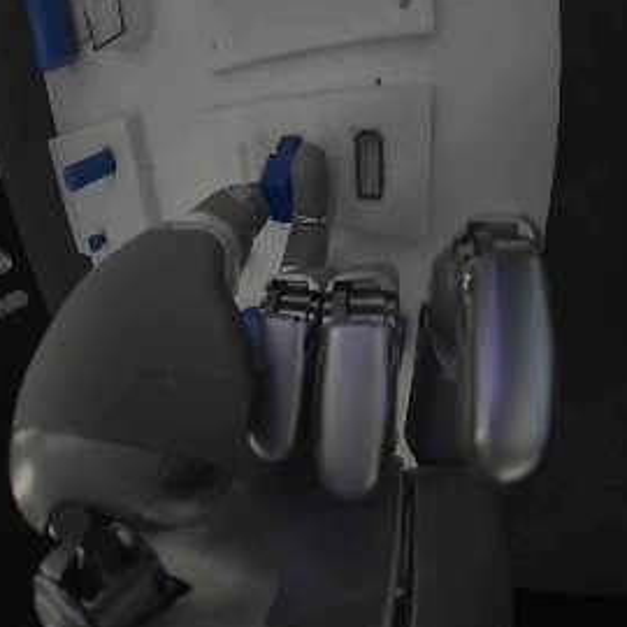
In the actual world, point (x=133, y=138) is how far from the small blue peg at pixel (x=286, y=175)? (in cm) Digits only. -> 12.3
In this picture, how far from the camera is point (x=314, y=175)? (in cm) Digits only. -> 12.3
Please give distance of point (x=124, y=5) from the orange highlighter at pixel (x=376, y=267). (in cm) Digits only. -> Not in view.
